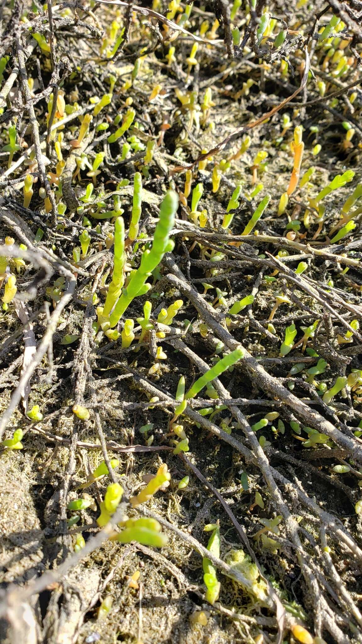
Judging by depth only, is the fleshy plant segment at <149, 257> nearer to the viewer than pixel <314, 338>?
Yes
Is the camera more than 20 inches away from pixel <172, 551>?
No
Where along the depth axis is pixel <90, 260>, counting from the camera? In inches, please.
Roughly 9.7 inches
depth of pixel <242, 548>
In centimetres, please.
Roughly 20.3 centimetres
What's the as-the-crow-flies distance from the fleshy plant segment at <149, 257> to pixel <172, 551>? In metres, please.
Roughly 0.107 metres
